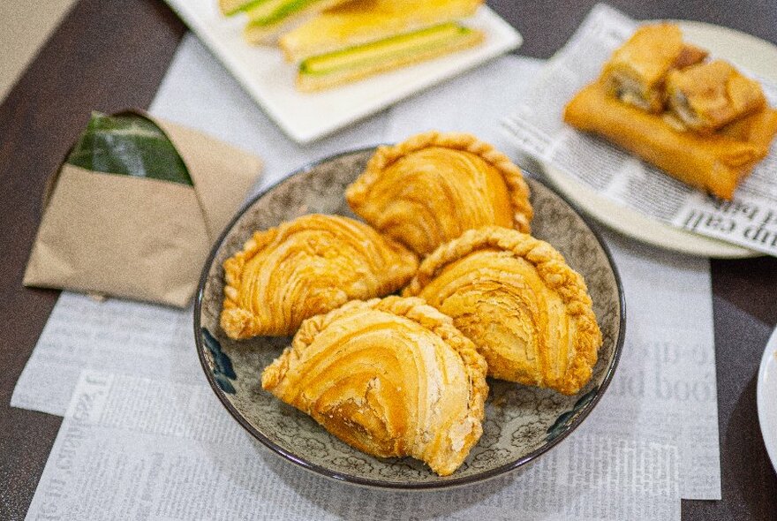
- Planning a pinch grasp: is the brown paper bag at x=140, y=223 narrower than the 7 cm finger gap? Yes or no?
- no
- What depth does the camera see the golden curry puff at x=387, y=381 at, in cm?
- approx. 46 cm
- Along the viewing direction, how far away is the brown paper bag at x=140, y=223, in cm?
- approx. 58 cm
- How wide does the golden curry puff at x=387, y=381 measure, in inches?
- approx. 4 in
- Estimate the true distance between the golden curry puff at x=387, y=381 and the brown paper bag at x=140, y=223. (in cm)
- approx. 20 cm
